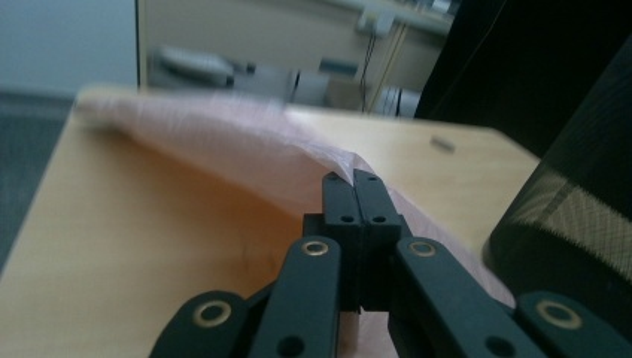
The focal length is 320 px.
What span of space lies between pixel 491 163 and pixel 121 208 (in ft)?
1.90

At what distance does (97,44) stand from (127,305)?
1.38 m

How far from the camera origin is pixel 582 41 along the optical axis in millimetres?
1192

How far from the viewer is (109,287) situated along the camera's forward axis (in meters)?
0.21

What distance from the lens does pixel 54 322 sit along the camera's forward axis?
0.19 m

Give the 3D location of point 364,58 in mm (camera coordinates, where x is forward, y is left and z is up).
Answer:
(1642, -240, 608)

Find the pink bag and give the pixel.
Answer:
(246,149)

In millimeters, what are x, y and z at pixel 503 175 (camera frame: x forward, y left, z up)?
(563, -325, 6)

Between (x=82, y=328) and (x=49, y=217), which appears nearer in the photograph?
(x=82, y=328)

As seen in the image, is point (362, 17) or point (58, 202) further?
point (362, 17)

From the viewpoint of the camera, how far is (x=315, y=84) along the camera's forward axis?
96.58 inches

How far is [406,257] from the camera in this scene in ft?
0.23

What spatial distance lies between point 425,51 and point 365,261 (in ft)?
6.10

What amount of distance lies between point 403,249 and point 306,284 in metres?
0.02

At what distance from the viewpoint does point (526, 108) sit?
1354 mm

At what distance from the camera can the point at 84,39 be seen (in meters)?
1.20

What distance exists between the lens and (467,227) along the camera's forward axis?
39.4cm

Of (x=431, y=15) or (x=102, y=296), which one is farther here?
(x=431, y=15)
